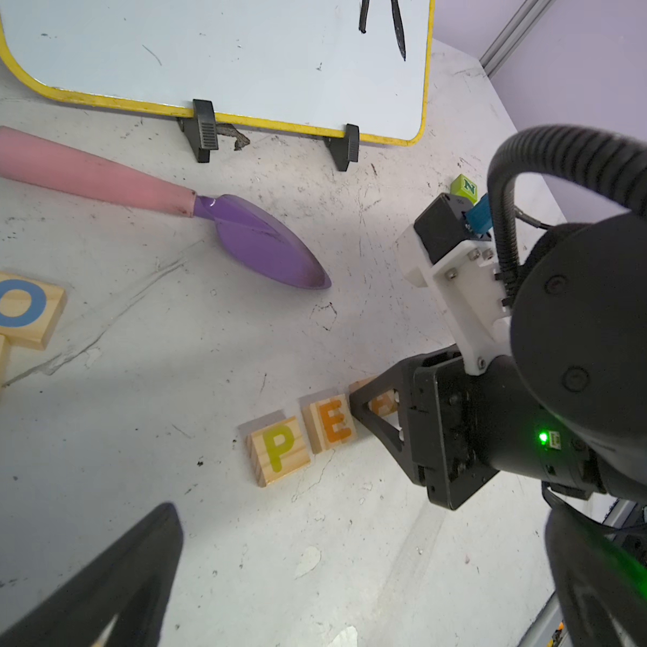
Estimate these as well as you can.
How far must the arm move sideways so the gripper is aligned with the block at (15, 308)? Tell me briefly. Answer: 17.3 cm left, approximately.
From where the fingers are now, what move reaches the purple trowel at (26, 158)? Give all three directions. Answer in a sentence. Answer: It needs 18.8 cm left, 7.2 cm up and 15.4 cm forward.
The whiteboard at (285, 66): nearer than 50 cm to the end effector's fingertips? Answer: yes
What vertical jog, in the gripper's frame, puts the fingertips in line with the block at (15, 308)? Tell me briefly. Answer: Looks like 1.2 cm up.
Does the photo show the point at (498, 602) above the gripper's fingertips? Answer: No.
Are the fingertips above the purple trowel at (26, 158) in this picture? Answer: No.
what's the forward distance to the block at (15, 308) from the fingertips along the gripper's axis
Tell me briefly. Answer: 9.8 cm from the fingertips.
